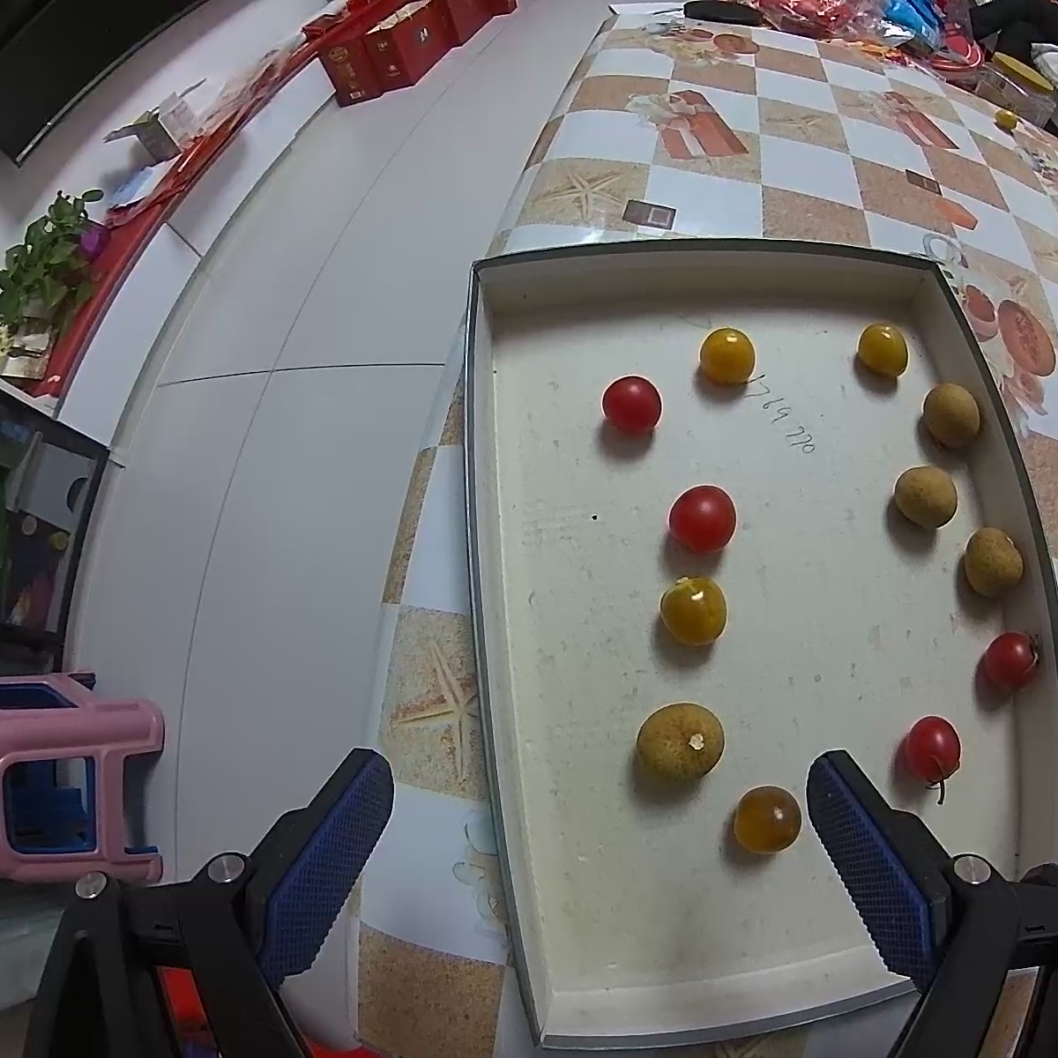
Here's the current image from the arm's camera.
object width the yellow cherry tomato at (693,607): 2 centimeters
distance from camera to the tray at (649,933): 17 centimeters
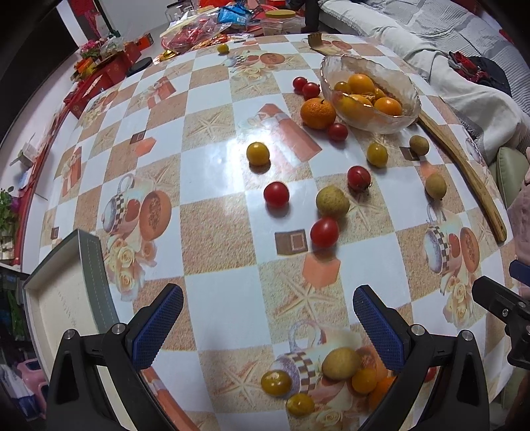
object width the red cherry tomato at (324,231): 2 centimeters
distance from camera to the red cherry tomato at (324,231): 15 centimeters
